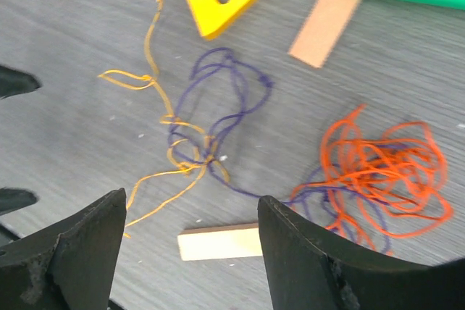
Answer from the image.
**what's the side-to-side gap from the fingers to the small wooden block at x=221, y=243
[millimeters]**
right by 24 mm

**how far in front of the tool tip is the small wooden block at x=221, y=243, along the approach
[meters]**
approx. 0.037 m

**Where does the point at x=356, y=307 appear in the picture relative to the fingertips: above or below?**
below

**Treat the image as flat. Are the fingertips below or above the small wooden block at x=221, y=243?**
above

